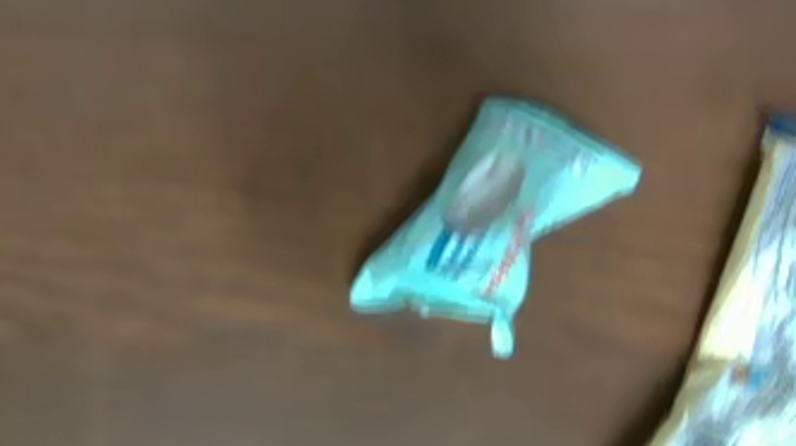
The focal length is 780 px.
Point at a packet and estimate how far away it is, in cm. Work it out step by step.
Position in the image: (538, 173)
Edges: (434, 314), (572, 127)
Apparent size = √((572 − 434)² + (314 − 127)²) = 232 px
Physical size ≈ 10.3 cm
Depth = focal length × physical size / apparent size = 780 × 10.3 / 232 = 34.6 cm
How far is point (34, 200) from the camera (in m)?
0.347
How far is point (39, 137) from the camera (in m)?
0.352
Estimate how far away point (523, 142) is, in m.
0.339
